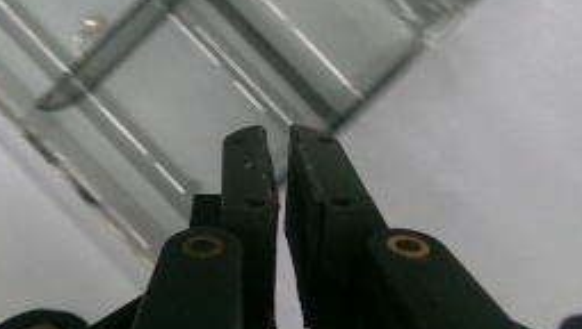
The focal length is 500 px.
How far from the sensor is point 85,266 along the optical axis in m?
0.162

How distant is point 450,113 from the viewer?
0.170 meters

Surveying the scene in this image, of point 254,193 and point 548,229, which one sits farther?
point 548,229

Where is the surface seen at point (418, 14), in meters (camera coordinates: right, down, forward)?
(0.041, -0.049, 0.167)

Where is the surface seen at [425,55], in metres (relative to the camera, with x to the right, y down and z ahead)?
(0.044, -0.036, 0.168)

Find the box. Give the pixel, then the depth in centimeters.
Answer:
(208, 3), 16.0 centimeters

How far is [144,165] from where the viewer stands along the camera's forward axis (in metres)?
0.162

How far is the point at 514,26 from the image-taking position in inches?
6.70

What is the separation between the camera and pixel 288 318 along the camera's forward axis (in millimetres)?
170

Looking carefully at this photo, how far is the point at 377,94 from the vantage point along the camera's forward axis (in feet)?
0.550

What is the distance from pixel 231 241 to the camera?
2.88 inches

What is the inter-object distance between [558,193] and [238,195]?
0.135m

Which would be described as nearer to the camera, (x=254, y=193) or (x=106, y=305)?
(x=254, y=193)

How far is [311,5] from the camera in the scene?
16.4cm

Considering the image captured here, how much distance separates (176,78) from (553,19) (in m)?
0.125

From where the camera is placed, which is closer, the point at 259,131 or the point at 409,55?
the point at 259,131

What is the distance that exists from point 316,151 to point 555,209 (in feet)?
0.381

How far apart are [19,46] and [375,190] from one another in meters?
0.128
